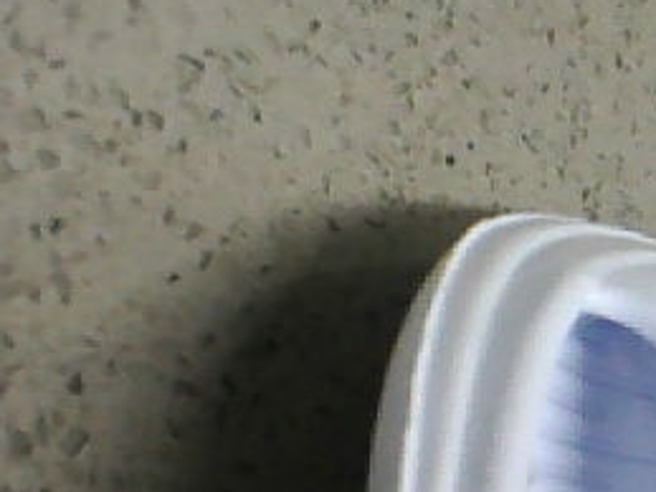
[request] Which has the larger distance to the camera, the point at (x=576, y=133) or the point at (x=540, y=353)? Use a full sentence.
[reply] Between the point at (x=540, y=353) and the point at (x=576, y=133), the one that lies farther from the camera is the point at (x=576, y=133).
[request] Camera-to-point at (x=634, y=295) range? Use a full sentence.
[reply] The point at (x=634, y=295) lies at roughly 13.9 centimetres from the camera.
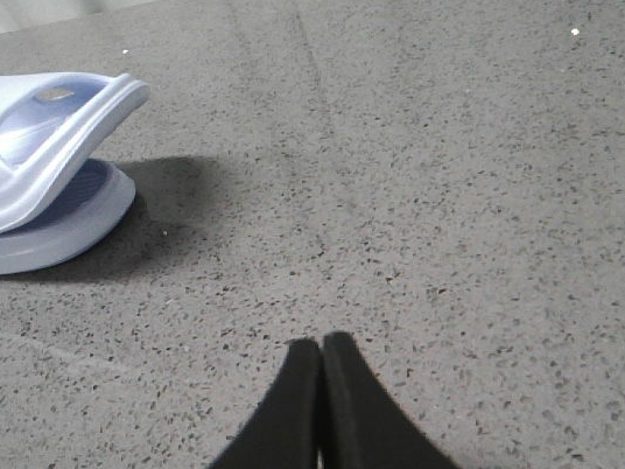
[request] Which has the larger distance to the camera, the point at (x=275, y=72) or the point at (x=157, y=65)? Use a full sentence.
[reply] Between the point at (x=157, y=65) and the point at (x=275, y=72), the one that lies farther from the camera is the point at (x=157, y=65).
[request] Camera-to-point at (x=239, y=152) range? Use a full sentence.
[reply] The point at (x=239, y=152) lies at roughly 34.6 centimetres from the camera.
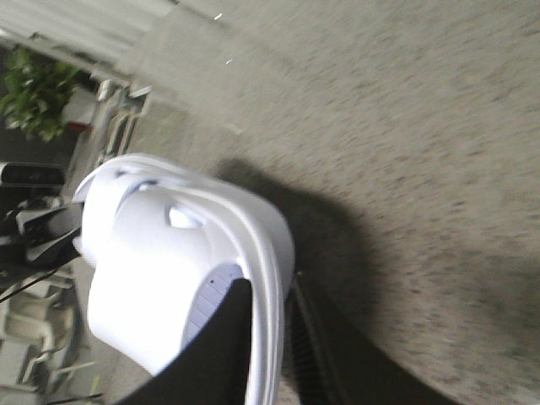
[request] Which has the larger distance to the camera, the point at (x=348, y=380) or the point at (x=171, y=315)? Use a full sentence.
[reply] Between the point at (x=171, y=315) and the point at (x=348, y=380), the one that lies farther from the camera is the point at (x=171, y=315).
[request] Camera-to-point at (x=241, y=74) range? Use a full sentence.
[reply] The point at (x=241, y=74) lies at roughly 44.9 centimetres from the camera.
